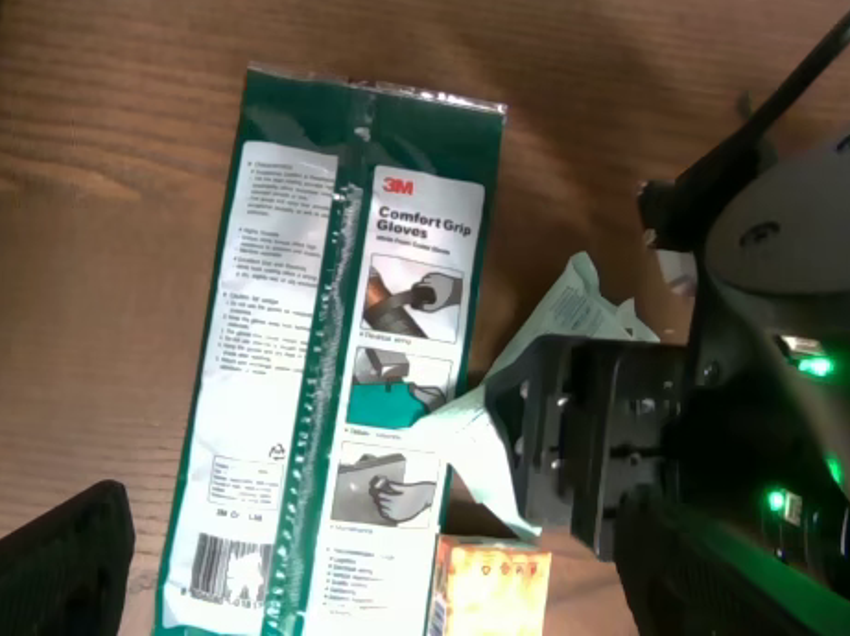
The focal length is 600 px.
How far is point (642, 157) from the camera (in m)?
0.332
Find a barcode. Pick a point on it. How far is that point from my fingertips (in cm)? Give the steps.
Where the fingertips would meet: at (364, 517), depth: about 9.5 cm
Barcode: at (231, 561), depth: about 27.9 cm
Ahead = object depth - fingertip depth = 27.9 - 9.5 = 18.4 cm
Right of the fingertips: about -6.4 cm
Down from the fingertips: about 8.6 cm
Straight-line distance = sqrt(ahead^2 + right^2 + down^2) = sqrt(18.4^2 + (-6.4)^2 + 8.6^2) = 21.3 cm
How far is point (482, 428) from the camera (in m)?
0.281
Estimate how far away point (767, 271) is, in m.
0.099
